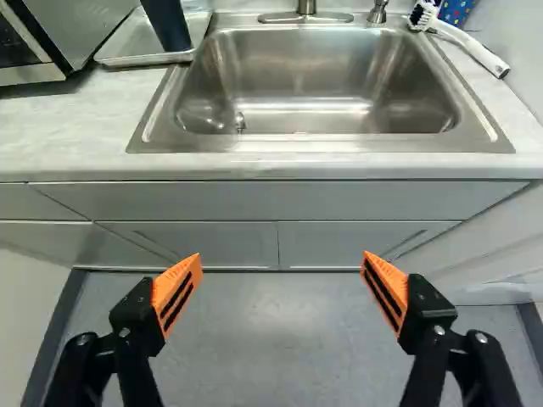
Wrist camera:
* **additional distance point x=398, y=58 beyond the pale counter at x=71, y=127:** 0.181 m
* **depth to point x=349, y=108:** 0.690 m
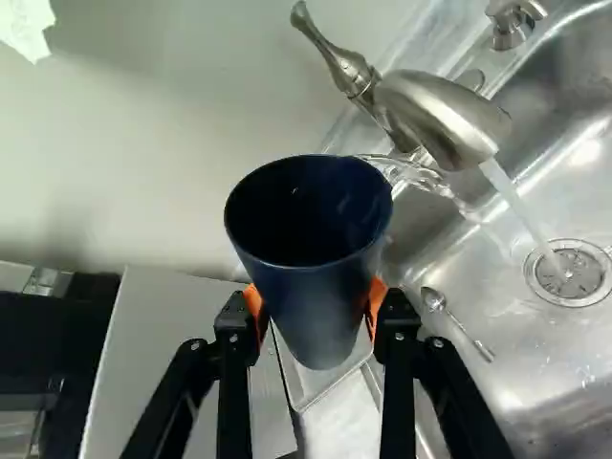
* **additional distance the sink at x=496, y=382 beyond the faucet at x=440, y=114:** 0.236 m
* **depth to the spoon at x=434, y=297:** 0.501 m
